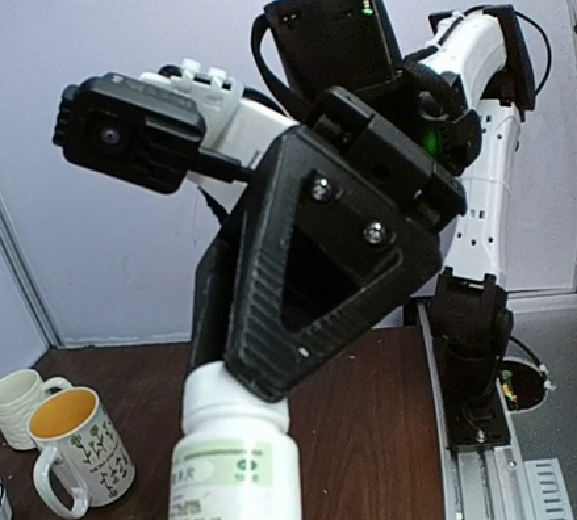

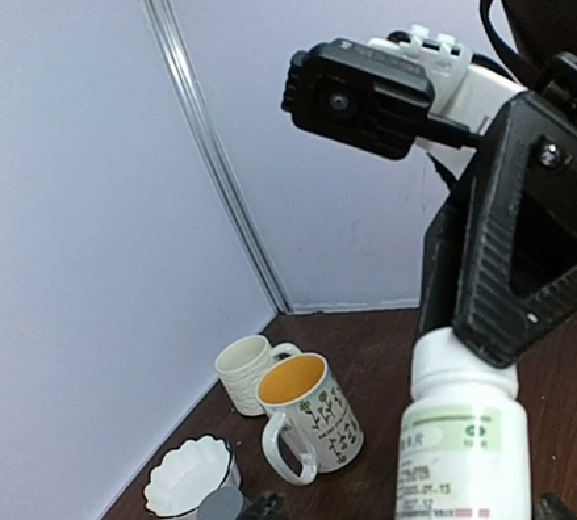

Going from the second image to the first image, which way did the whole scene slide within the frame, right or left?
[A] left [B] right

[A]

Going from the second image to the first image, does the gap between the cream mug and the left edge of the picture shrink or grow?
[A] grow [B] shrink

[B]

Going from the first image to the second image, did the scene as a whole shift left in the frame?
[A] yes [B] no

[B]

